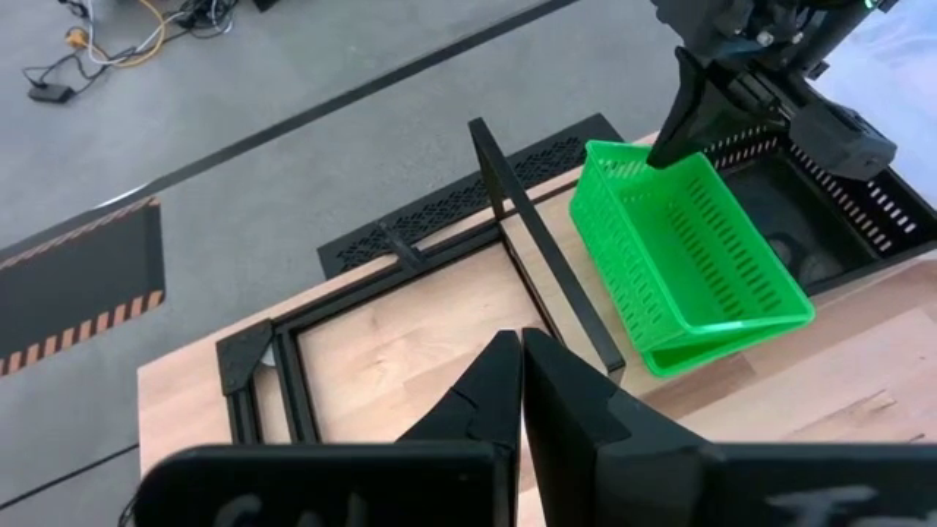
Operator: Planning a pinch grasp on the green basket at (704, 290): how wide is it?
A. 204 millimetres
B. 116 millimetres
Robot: B. 116 millimetres
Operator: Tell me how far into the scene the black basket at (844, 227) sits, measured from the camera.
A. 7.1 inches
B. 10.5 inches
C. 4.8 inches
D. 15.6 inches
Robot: D. 15.6 inches
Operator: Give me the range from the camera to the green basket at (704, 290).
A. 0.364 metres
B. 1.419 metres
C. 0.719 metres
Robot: A. 0.364 metres
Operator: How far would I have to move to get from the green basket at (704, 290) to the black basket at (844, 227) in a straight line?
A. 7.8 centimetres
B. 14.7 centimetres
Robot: B. 14.7 centimetres
